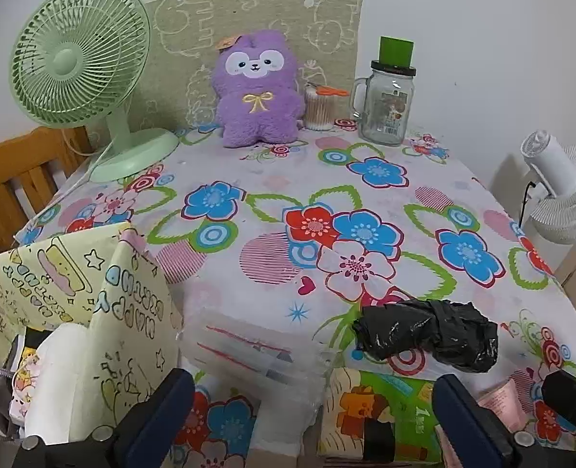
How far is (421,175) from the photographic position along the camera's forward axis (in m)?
0.390

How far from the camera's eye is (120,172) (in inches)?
16.14

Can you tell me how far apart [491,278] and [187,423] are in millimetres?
293

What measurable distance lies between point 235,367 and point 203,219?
0.634 ft

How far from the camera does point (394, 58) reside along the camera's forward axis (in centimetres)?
38.0

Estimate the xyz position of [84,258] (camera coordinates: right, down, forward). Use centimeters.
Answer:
(-12.5, 0.8, 15.1)

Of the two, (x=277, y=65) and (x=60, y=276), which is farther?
(x=277, y=65)

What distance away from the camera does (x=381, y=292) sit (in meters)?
0.230

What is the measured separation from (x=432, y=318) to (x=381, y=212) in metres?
0.169

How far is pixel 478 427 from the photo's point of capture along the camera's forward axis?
0.195 feet

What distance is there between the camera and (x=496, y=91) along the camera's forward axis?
1.688 ft

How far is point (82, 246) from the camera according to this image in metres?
0.147

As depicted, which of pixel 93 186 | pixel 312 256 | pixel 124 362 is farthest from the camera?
pixel 93 186

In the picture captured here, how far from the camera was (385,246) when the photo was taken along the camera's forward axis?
0.894ft

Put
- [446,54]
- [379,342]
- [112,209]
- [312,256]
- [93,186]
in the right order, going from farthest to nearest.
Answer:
[446,54]
[93,186]
[112,209]
[312,256]
[379,342]

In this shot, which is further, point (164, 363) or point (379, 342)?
point (379, 342)

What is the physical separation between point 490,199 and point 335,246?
27.2 centimetres

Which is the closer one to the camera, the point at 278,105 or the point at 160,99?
the point at 278,105

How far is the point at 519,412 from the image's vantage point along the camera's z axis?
5.24 inches

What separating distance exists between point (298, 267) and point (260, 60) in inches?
14.08

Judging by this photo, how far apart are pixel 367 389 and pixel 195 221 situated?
0.791 ft

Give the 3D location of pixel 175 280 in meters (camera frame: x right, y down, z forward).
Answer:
(-0.100, 0.038, 0.246)

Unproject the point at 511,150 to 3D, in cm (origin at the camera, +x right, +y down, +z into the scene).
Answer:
(59.4, -26.2, 61.8)
